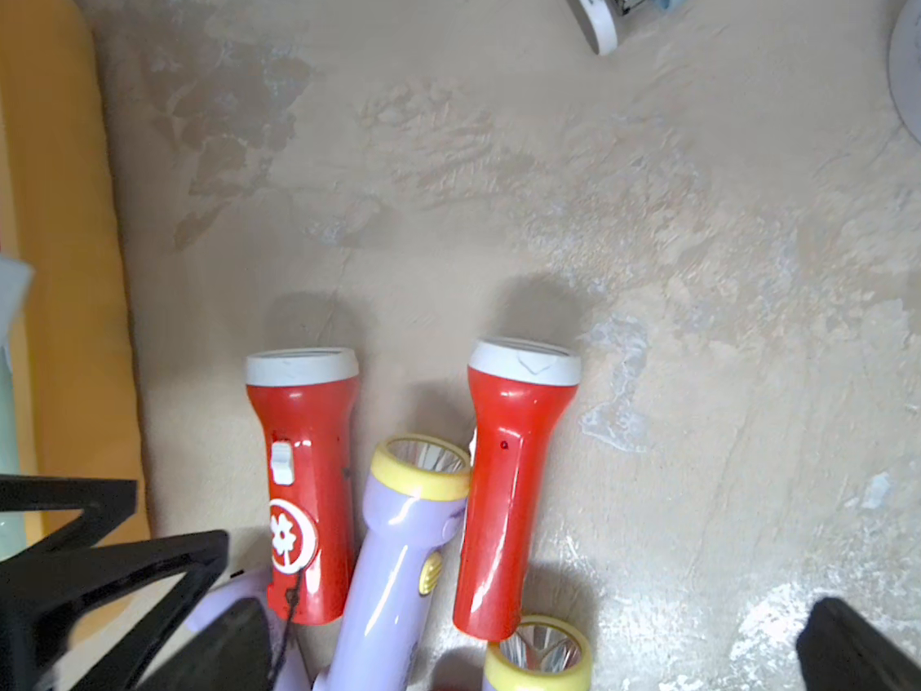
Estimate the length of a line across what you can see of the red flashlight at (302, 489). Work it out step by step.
Physical span ≈ 12.4 cm
Edges: (302, 349), (302, 623)
Apparent span = 623 - 349 = 274 px
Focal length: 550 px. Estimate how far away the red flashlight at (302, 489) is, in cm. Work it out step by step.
Depth = focal length × physical span / apparent span = 550 × 12.4 / 274 = 24.9 cm
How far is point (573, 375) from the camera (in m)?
0.22
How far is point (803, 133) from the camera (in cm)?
24.5
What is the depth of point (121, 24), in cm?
31.0
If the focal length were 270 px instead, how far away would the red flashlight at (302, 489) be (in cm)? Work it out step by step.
Depth = focal length × physical span / apparent span = 270 × 12.4 / 274 = 12.2 cm
